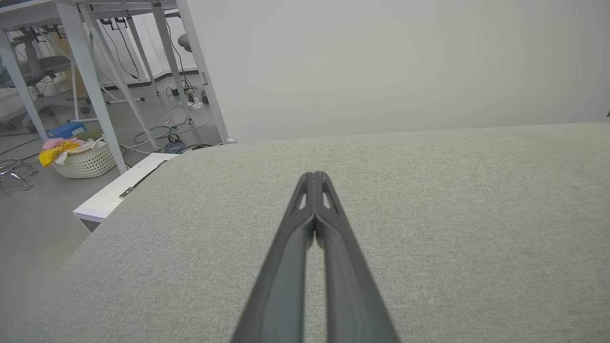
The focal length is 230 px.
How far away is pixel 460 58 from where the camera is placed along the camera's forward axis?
56.8cm

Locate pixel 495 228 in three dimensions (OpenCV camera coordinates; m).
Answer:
(0.207, 0.072, 0.244)

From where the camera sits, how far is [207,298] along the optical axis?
0.739ft

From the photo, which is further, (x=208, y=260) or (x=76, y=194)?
(x=76, y=194)

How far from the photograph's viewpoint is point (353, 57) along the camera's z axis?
0.591 metres

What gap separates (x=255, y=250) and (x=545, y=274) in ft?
0.931

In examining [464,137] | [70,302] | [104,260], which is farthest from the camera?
[464,137]

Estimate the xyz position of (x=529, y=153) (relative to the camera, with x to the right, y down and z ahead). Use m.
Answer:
(0.352, -0.015, 0.350)

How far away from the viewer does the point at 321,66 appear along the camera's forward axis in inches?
24.16

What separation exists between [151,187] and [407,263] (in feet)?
1.378

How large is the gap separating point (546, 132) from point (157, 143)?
1671 mm

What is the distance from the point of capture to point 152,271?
25.7 cm

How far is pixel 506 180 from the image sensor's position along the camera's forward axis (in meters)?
0.300

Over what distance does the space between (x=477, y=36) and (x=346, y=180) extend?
0.518 metres

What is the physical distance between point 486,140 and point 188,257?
0.498 meters

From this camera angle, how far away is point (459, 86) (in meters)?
0.606

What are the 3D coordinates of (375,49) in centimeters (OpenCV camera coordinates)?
(17.7, -28.4, 57.6)

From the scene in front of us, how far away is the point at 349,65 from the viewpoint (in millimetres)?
605

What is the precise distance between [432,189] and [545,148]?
0.766 ft

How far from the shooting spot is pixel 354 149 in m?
0.412

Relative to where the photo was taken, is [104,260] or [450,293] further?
[104,260]

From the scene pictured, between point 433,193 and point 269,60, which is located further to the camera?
point 269,60

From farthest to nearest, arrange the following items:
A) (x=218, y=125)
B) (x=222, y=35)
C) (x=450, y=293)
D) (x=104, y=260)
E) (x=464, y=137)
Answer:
(x=218, y=125) > (x=222, y=35) > (x=464, y=137) > (x=104, y=260) > (x=450, y=293)
